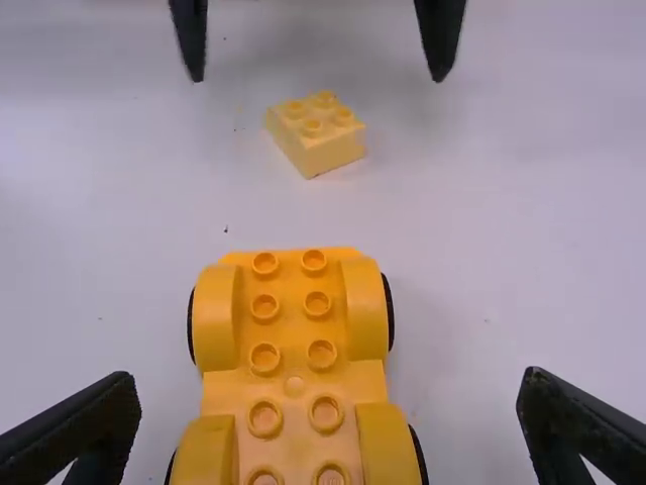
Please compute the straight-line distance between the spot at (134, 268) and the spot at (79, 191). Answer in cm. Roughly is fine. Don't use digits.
six centimetres
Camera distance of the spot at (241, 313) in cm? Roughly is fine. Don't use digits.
twelve centimetres
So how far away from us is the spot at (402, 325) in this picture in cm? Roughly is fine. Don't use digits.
fourteen centimetres
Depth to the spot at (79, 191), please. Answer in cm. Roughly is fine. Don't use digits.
eighteen centimetres
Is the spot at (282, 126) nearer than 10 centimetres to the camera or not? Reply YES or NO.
NO
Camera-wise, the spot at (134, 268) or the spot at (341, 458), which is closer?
the spot at (341, 458)
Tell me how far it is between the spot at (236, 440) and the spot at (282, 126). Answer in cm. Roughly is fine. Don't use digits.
fourteen centimetres
